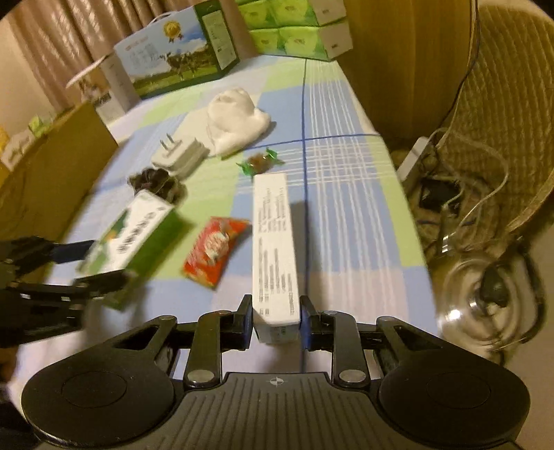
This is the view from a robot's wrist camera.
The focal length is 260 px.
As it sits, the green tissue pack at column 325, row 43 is eight centimetres tall.
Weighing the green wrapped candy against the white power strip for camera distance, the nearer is the green wrapped candy.
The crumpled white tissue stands five centimetres high.
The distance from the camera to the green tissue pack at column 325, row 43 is forty centimetres.
